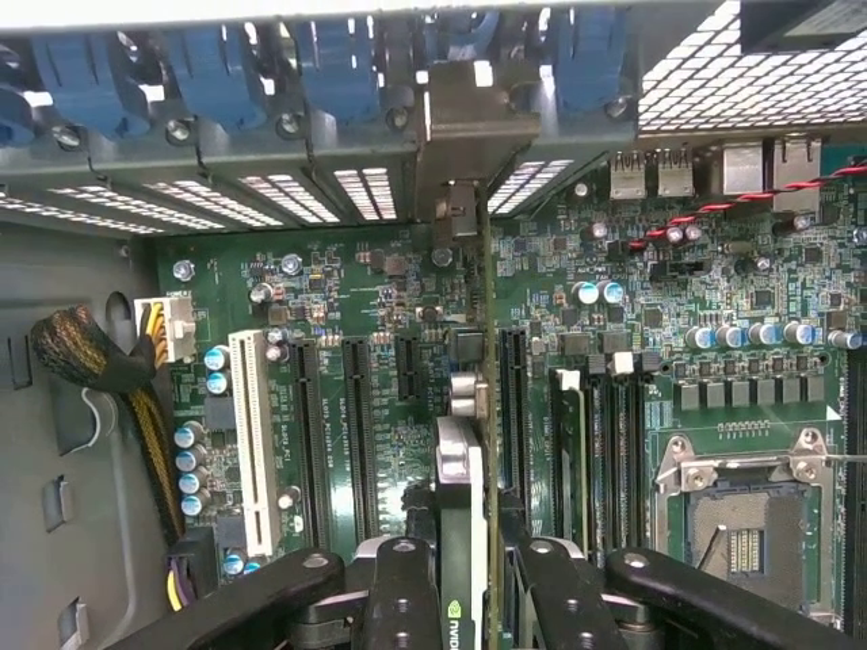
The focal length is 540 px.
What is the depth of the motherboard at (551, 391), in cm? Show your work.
Physical size ≈ 27.6 cm
Endpoints: (172, 377), (846, 402)
Apparent size = √((846 - 172)² + (402 - 377)²) = 674 px
Depth = focal length × physical size / apparent size = 540 × 27.6 / 674 = 22.1 cm
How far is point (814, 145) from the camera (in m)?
0.182
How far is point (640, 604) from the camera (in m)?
0.100
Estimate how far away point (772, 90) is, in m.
0.140
